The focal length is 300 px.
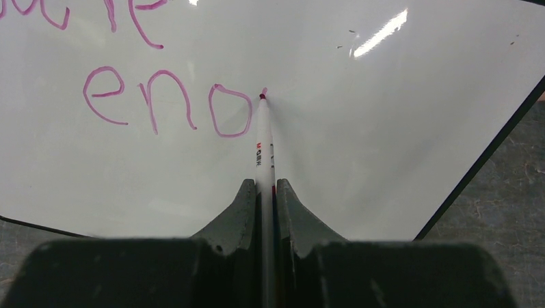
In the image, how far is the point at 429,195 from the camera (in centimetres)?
22.0

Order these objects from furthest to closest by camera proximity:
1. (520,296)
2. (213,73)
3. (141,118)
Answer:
(520,296) > (141,118) > (213,73)

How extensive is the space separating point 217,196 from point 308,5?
0.161 m

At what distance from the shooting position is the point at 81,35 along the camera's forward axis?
0.590ft

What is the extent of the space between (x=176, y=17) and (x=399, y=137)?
0.157 meters

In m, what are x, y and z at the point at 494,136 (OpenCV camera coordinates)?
(0.141, -0.011, 0.186)

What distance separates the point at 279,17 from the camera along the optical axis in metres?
0.160

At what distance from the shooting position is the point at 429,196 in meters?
0.221

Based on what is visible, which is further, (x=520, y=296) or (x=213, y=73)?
(x=520, y=296)

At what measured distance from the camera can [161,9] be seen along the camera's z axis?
16.5 centimetres

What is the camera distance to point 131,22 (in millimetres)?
172

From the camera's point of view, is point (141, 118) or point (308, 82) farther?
point (141, 118)

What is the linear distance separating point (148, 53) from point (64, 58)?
60 mm

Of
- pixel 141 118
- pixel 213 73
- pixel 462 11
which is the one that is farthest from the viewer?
pixel 141 118

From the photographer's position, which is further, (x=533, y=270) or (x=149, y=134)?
(x=533, y=270)

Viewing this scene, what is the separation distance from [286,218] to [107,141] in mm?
191

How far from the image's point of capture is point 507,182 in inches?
14.85

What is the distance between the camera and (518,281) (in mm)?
361

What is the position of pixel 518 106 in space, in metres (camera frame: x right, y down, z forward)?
(0.145, -0.028, 0.173)

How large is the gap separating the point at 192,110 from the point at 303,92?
7.7 centimetres

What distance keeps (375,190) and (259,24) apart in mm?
145

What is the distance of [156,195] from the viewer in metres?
0.258

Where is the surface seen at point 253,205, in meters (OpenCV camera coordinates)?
(-0.007, 0.019, 0.106)
